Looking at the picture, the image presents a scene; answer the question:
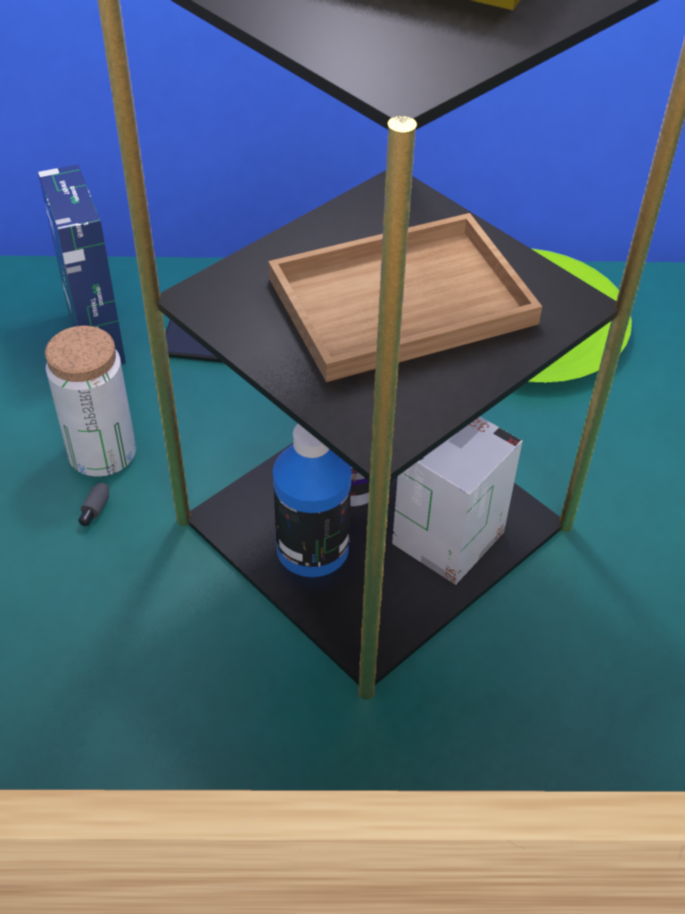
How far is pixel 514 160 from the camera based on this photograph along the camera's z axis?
1485 mm

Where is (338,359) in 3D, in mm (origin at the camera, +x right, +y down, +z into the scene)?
(-3, -67, 775)

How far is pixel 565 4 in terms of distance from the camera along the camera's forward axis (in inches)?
23.95

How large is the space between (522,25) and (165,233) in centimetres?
104.0

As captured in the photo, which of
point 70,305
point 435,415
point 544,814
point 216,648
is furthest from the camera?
point 70,305

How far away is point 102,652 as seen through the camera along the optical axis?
3.110 feet

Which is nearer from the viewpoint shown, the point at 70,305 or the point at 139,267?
the point at 139,267

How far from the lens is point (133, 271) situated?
127.6 cm

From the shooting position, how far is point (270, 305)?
83.7 cm

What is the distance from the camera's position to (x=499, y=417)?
1.136 metres

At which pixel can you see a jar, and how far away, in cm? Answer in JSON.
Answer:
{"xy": [90, 400], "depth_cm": 99.3}

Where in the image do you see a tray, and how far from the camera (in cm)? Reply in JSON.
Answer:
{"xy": [437, 296], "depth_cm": 84.2}

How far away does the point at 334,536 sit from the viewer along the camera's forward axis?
3.151 feet

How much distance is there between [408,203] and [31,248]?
1.146 m

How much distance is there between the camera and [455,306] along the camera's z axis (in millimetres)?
835

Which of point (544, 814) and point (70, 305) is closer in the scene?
point (544, 814)

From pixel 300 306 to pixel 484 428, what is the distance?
0.216 m

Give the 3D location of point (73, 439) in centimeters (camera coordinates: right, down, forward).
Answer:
(-24.7, -1.6, 103.5)

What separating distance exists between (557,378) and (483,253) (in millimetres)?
309
